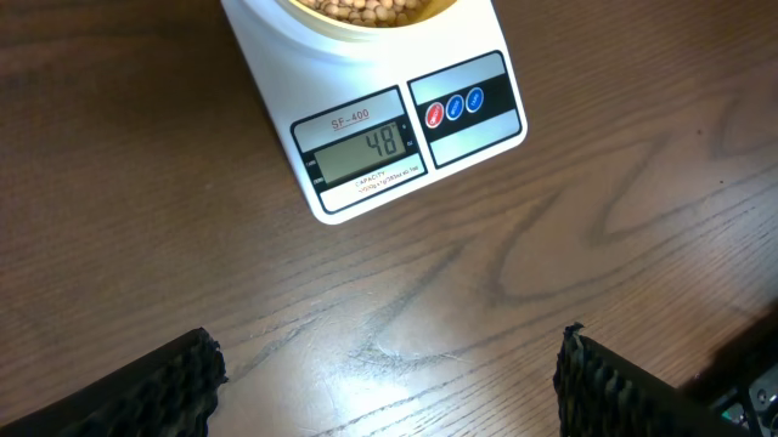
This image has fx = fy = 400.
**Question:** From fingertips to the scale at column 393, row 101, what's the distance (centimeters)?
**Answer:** Roughly 16.9 centimeters.

